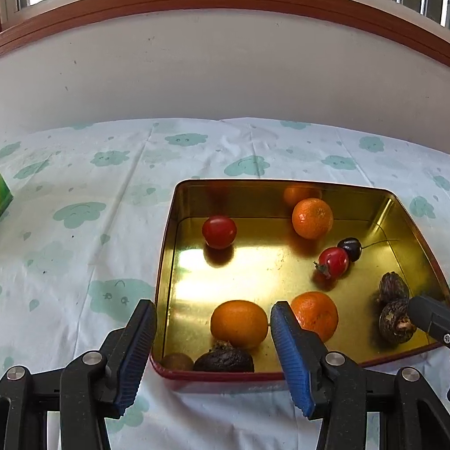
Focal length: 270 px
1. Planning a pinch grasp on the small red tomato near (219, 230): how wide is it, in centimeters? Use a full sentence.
Side to side, the width of the small red tomato near (219, 230) is about 3.1cm.
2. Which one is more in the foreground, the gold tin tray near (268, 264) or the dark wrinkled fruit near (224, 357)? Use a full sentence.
Depth-wise, of the gold tin tray near (268, 264) and the dark wrinkled fruit near (224, 357), the nearer is the dark wrinkled fruit.
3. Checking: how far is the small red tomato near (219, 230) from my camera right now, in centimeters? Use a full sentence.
The small red tomato near (219, 230) appears at a camera distance of 24.4cm.
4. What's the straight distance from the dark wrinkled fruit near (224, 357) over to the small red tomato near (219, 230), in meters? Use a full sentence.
The dark wrinkled fruit near (224, 357) and the small red tomato near (219, 230) are 0.121m apart.
